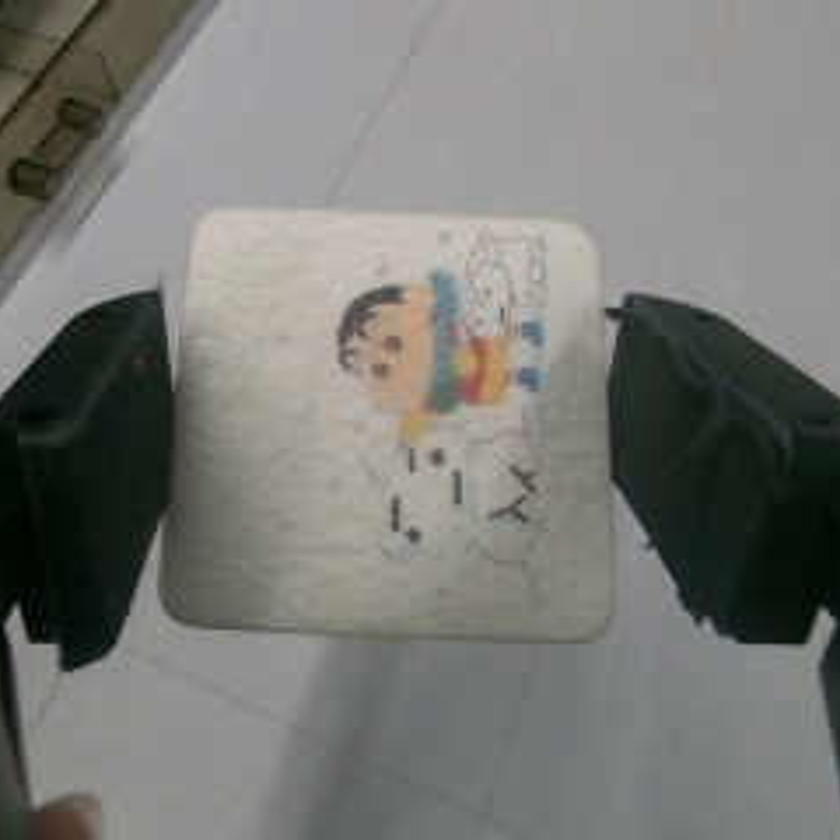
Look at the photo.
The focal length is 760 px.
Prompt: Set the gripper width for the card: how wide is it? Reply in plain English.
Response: Best guess: 56 millimetres.

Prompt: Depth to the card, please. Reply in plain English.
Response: Close to 95 millimetres.

